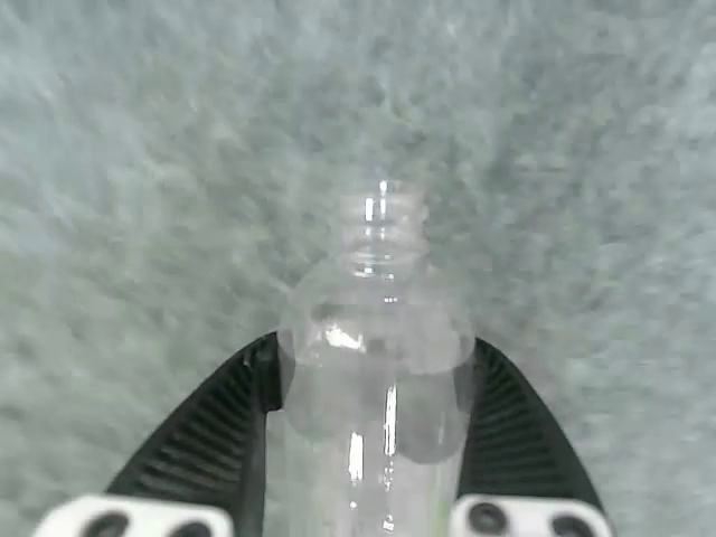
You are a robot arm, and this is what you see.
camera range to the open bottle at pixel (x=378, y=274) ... 12.7 centimeters
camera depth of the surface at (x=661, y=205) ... 14.4 centimeters
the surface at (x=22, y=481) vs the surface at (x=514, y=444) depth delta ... 4.3 centimeters
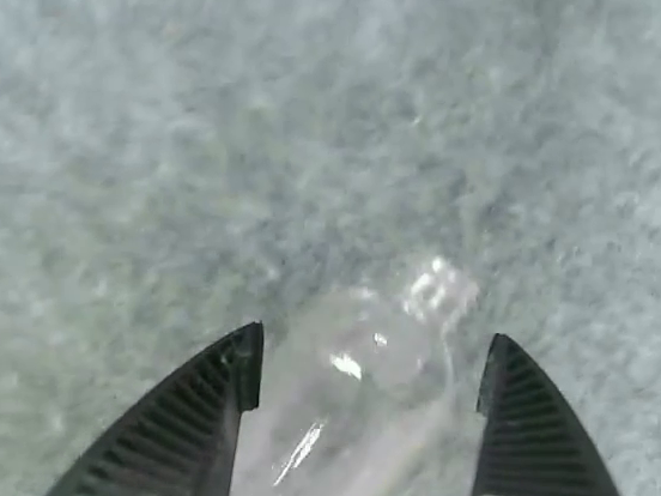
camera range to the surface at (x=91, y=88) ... 12.4 centimeters
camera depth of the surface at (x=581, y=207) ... 16.3 centimeters
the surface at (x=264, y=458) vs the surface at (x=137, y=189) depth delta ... 2.6 centimeters
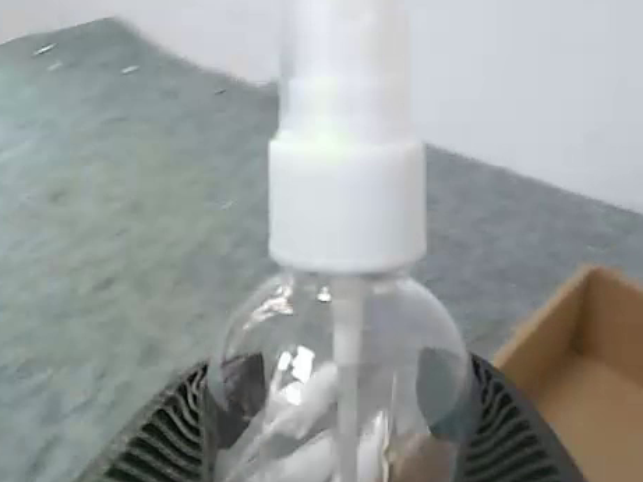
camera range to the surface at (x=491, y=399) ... 10.5 centimeters
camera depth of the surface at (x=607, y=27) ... 43.1 centimeters
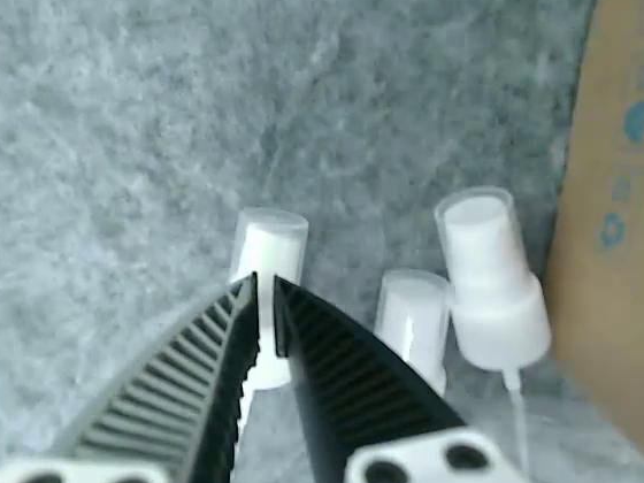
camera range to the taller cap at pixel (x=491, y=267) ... 12.6 centimeters
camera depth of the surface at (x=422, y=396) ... 9.4 centimeters
